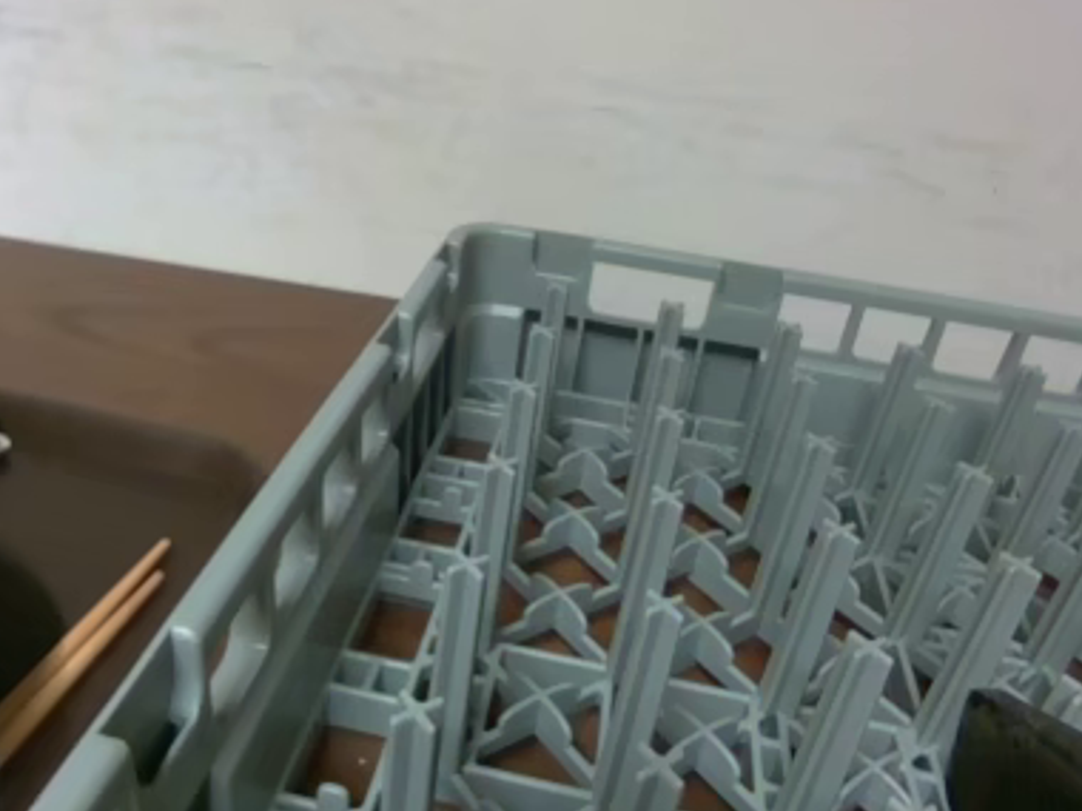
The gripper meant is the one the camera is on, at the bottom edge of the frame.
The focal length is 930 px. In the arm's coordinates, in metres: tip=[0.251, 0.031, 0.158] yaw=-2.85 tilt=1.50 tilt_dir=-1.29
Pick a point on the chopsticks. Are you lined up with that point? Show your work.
Chopsticks: at (81, 653)
Where the gripper would land if it went straight down: below the image
Gap right in the image ≈ -0.127 m
Gap up in the image ≈ 0.177 m
Image right, in the arm's axes = (cos(yaw), sin(yaw)) = (cos(-2.85), sin(-2.85)) = (-0.958, -0.287)
Image up, in the arm's axes = (-sin(yaw), cos(yaw)) = (0.287, -0.958)
Move = gap right × image right + gap up × image up = -0.127 × (-0.958, -0.287) + 0.177 × (0.287, -0.958) = (0.172, -0.133) m
Target = tip + move = (0.251, 0.031) + (0.172, -0.133) = (0.423, -0.102) m
Length of the move = √(0.172² + (-0.133)²) = 0.217 m
Lined up (within 0.02 m)? 0.217 ≥ 0.02, so no
